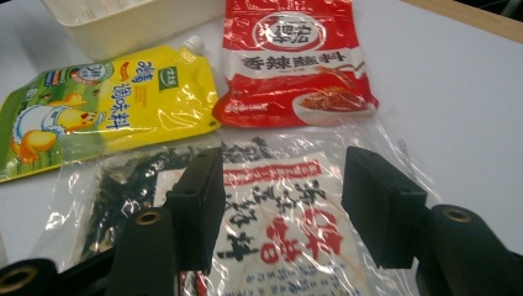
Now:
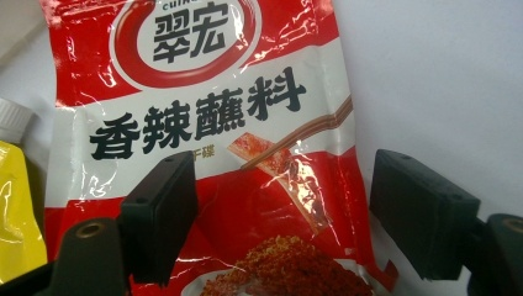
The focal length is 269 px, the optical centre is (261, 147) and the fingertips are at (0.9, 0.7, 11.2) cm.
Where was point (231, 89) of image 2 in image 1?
[310, 56]
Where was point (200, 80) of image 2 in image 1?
[295, 51]
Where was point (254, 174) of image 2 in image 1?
[326, 74]
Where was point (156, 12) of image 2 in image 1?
[277, 24]
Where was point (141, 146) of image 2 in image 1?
[265, 67]
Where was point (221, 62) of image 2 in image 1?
[305, 47]
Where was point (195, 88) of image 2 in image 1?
[292, 53]
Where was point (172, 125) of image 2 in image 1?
[280, 63]
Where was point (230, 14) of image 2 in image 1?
[311, 31]
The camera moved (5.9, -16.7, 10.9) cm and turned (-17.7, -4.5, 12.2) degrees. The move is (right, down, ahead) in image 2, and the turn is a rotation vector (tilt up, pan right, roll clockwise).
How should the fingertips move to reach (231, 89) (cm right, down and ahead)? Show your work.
Match in image 1: (310, 56)
Lens distortion: small
Corrected for the turn = (310, 56) rotated by (17.7, 4.5, -12.2) degrees = (309, -67)
Parallax in y = -67 - 89 = -156 px
Pixels from centre = -67 - 147 = -214 px
Depth = (focal length * move down - pixels from centre * move ahead) / parallax = (269 * (-16.7) - (-214) * 10.9) / (-156) = (-4492.3 - (-2332.6)) / (-156) = -2159.7 / (-156) = 13.8 cm
Right of the camera = (x - centre x) * depth / focal length = (231 - 261) * 13.8 / 269 = -1.5 cm
Down from the camera = (y - centre y) * depth / focal length = (89 - 147) * 13.8 / 269 = -3.0 cm
From the fingertips = (right, down, depth) - fingertips = (-1.5, -3.0, 13.8) - (0.9, 0.7, 11.2) = (-2.4, -3.7, 2.6) cm
Between the fingers? no
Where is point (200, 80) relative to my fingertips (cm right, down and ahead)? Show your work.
Match in image 1: (295, 51)
Lens distortion: small
Corrected for the turn = (295, 51) rotated by (17.7, 4.5, -12.2) degrees = (290, -69)
Parallax in y = -69 - 80 = -149 px
Pixels from centre = -69 - 147 = -216 px
Depth = (focal length * move down - pixels from centre * move ahead) / parallax = (269 * (-16.7) - (-216) * 10.9) / (-149) = (-4492.3 - (-2354.4)) / (-149) = -2137.9 / (-149) = 14.3 cm
Right of the camera = (x - centre x) * depth / focal length = (200 - 261) * 14.3 / 269 = -3.2 cm
Down from the camera = (y - centre y) * depth / focal length = (80 - 147) * 14.3 / 269 = -3.6 cm
From the fingertips = (right, down, depth) - fingertips = (-3.2, -3.6, 14.3) - (0.9, 0.7, 11.2) = (-4.1, -4.3, 3.1) cm
Between the fingers? no
